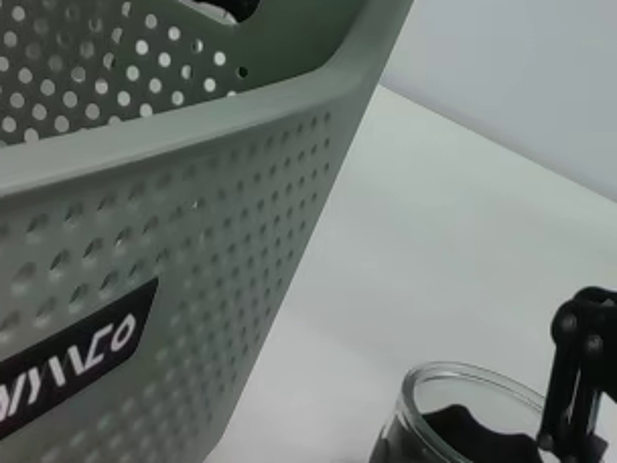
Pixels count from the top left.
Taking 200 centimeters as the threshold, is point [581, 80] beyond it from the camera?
no
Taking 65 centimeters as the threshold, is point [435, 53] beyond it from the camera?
yes
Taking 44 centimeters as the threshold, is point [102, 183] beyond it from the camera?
no
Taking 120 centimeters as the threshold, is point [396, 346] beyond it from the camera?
no
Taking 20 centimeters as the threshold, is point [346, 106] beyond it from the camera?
yes
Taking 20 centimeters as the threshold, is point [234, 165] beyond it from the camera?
yes
